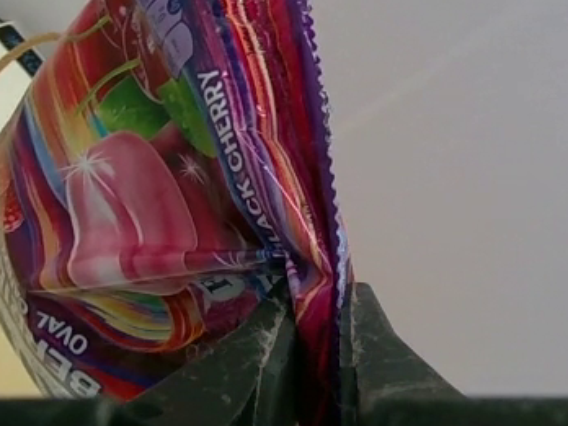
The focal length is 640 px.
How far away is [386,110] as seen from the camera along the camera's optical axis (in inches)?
26.95

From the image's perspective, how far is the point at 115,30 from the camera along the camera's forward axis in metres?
0.155

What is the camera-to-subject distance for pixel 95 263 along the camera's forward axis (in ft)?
0.512

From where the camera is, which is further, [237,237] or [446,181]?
[446,181]

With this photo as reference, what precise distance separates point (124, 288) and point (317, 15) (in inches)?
22.16

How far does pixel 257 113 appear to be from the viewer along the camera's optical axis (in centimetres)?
12.8

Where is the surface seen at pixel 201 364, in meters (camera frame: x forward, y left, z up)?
(0.095, 0.012, -0.022)

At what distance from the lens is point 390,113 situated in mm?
685

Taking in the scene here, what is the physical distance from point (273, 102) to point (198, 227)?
0.107 feet

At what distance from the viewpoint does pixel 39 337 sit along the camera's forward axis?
17.2cm

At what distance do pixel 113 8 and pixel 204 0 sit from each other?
0.031 m

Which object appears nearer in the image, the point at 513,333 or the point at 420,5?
the point at 420,5

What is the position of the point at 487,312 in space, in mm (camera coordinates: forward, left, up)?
(753, -246, -121)

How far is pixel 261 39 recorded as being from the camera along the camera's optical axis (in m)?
0.129

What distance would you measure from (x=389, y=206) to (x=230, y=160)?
0.620 metres

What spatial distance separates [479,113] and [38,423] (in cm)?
66.0

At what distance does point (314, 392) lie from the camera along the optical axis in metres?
0.119

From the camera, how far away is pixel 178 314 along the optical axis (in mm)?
147

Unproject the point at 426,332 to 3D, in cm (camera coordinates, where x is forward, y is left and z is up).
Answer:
(79.9, -18.2, -15.2)

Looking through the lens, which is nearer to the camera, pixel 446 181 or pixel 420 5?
pixel 420 5

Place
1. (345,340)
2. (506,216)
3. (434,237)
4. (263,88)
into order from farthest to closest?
(434,237) → (506,216) → (263,88) → (345,340)

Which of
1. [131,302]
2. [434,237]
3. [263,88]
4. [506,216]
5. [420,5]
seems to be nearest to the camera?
[263,88]
